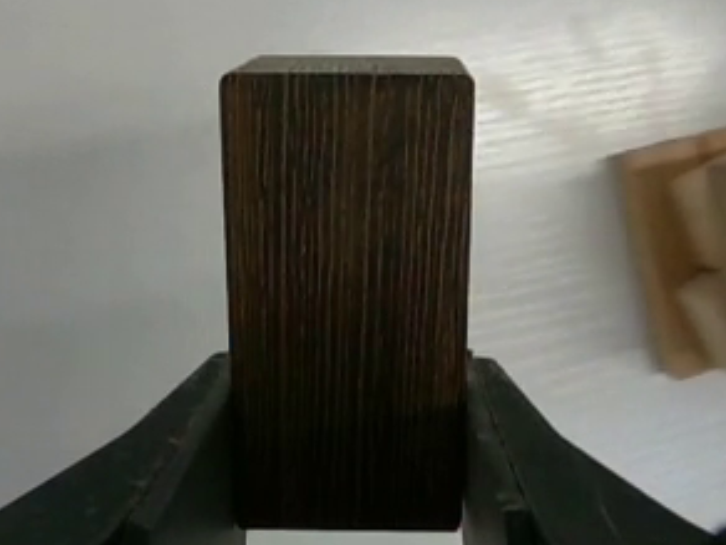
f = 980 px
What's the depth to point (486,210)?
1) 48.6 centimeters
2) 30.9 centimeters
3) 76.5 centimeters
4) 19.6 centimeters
2)

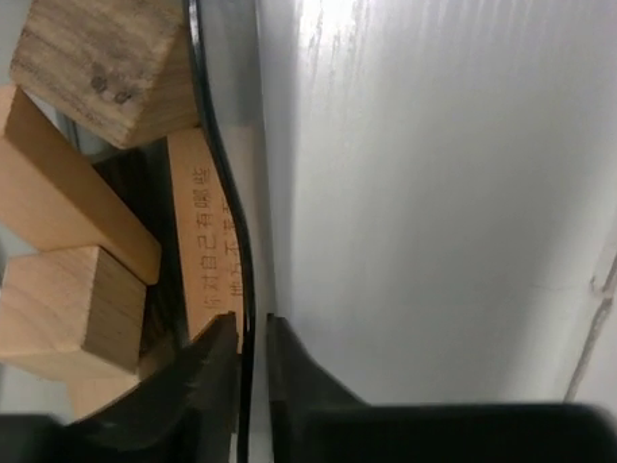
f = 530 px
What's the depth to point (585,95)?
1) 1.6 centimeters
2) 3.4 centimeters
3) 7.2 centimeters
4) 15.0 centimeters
4)

